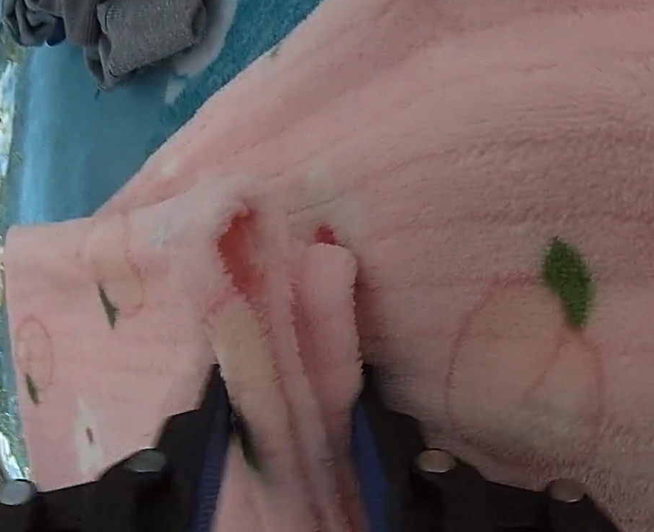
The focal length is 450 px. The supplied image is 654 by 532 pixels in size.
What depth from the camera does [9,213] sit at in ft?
1.44

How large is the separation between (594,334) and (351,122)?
0.237 ft

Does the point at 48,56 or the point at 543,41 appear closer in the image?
the point at 543,41

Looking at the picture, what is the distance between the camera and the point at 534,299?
8.3 centimetres

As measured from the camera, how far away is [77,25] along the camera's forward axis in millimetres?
186

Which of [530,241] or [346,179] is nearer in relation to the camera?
[530,241]

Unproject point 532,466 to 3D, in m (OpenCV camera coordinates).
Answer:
(0.046, 0.043, 0.083)

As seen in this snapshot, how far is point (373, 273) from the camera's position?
0.10 metres

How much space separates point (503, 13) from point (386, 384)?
3.46 inches

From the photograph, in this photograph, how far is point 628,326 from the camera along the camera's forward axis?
2.86 inches

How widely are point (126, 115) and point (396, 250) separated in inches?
8.37

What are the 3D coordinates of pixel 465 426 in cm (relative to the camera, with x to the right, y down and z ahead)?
(3.2, 3.6, 9.4)

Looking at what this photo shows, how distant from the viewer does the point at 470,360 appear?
0.09 m

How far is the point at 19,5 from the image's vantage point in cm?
23.5

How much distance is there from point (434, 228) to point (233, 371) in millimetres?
53

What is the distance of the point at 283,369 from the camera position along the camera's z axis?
9.5 cm

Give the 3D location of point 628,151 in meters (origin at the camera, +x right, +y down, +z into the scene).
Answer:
(0.056, -0.020, 0.066)

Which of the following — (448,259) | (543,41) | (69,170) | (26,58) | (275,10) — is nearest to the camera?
(543,41)

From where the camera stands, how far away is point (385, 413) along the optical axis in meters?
0.09

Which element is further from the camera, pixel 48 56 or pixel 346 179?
pixel 48 56

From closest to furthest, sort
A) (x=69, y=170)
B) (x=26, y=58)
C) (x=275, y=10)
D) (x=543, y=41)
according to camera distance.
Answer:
(x=543, y=41), (x=275, y=10), (x=69, y=170), (x=26, y=58)

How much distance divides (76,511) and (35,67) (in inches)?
20.00
